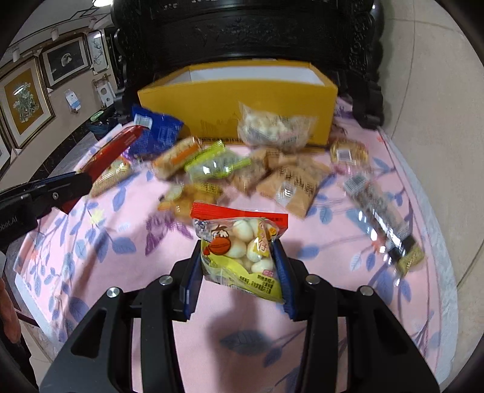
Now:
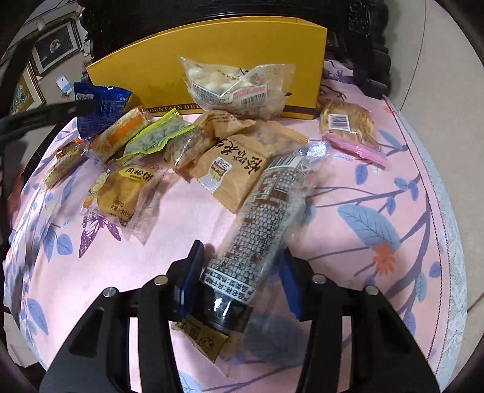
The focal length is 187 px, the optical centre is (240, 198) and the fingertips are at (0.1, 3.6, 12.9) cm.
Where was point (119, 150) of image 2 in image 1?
[178, 170]
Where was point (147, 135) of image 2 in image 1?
[210, 161]
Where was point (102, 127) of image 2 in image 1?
[156, 148]
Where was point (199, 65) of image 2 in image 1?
[251, 111]
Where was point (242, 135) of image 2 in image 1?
[292, 167]
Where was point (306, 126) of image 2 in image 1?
[322, 158]
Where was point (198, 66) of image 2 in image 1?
[250, 111]
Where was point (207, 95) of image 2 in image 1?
[261, 136]
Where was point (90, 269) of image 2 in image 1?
[162, 263]
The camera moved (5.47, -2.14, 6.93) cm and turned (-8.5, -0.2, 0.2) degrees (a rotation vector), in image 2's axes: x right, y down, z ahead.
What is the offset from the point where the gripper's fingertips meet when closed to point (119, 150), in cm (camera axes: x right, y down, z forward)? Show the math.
Match in image 1: (178, 170)
Lens distortion: too large to triangulate
Depth by eye ≈ 18.9 cm
Right of the camera ≈ -14.9 cm
Down from the camera ≈ -5.8 cm
Offset = (right, down, depth) - fingertips = (-14.9, -5.8, 18.9) - (0.1, 3.6, 12.9) = (-15.0, -9.4, 6.0) cm
Between the fingers? no
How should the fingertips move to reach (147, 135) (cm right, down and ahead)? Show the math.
Match in image 1: (210, 161)
Lens distortion: too large to triangulate
Depth by eye ≈ 17.5 cm
Right of the camera ≈ -10.0 cm
Down from the camera ≈ -6.7 cm
Offset = (right, down, depth) - fingertips = (-10.0, -6.7, 17.5) - (0.1, 3.6, 12.9) = (-10.1, -10.3, 4.6) cm
Between the fingers? no
